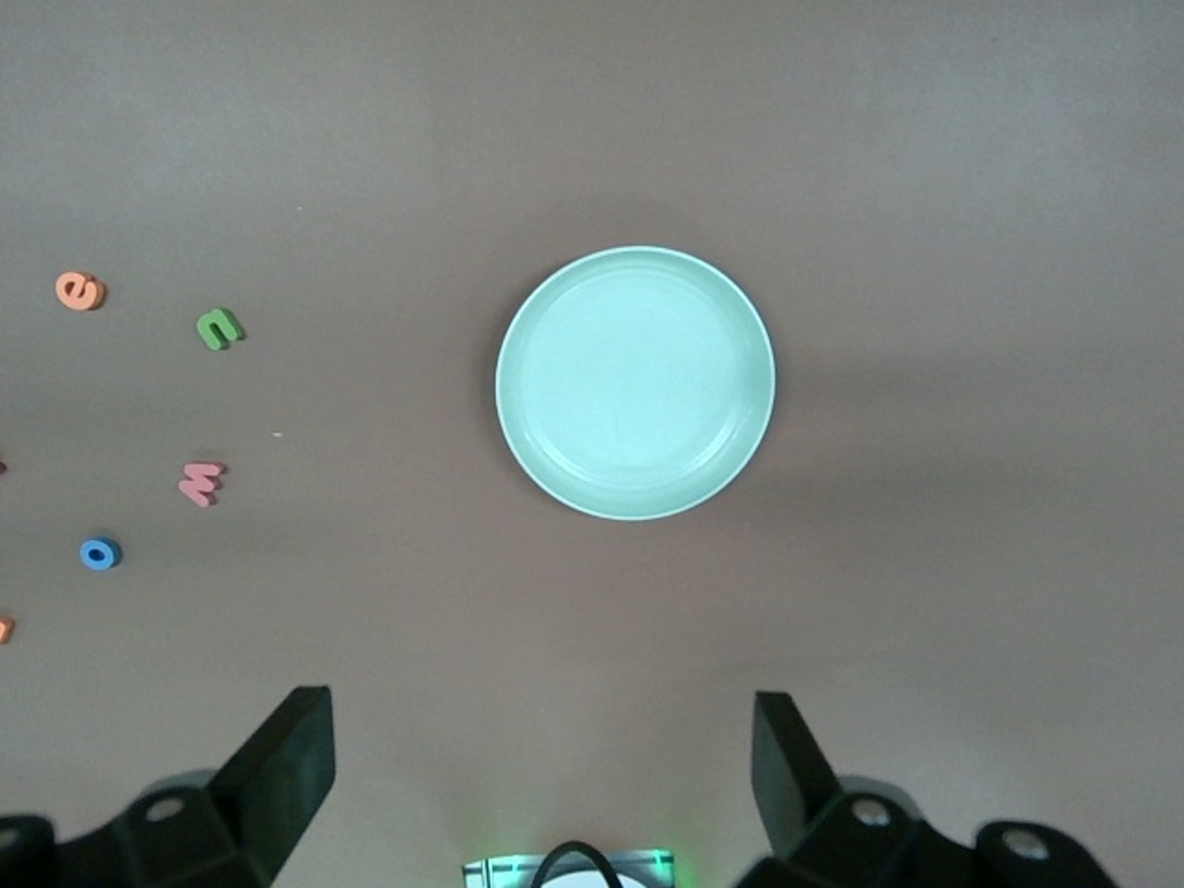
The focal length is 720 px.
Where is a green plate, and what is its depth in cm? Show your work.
Pixel: (633, 385)
Edges: (494, 383), (774, 383)
Size in the image = 774 - 494 = 280 px
True size ≈ 19.8 cm
Depth = focal length · true size / size in the image = 720 · 19.8 / 280 = 50.9 cm
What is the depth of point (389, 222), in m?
0.489
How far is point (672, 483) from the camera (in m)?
0.545
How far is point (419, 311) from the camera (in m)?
0.508
